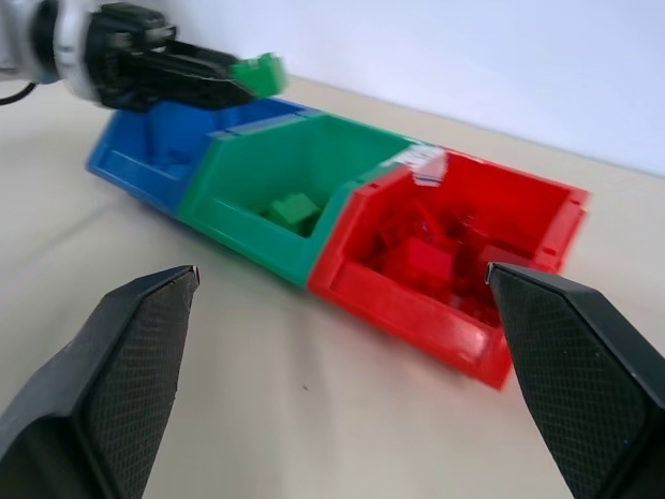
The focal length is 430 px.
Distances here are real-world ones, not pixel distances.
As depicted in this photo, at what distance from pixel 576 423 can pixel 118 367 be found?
0.242 ft

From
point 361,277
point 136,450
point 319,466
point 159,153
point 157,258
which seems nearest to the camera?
point 136,450

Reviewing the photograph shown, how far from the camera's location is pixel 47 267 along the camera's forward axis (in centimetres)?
27.3

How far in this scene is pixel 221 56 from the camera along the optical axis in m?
0.282

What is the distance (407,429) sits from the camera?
7.89 inches

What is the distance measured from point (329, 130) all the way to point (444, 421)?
0.267m

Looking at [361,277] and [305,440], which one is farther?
[361,277]

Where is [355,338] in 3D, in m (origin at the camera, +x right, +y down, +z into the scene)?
(0.013, 0.052, 0.250)

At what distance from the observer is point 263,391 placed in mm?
213

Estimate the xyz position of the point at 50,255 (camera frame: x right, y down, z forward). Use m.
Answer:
(-0.193, 0.004, 0.283)

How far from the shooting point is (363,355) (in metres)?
0.238

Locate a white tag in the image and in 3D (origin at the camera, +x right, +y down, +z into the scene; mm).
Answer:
(425,156), at (70, -71, 323)

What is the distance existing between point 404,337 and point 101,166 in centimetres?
27.8

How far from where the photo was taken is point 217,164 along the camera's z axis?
11.75 inches

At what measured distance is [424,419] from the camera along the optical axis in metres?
0.206

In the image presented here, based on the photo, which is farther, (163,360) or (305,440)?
(305,440)

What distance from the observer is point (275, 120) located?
0.352 m

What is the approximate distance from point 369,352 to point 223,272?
0.383ft
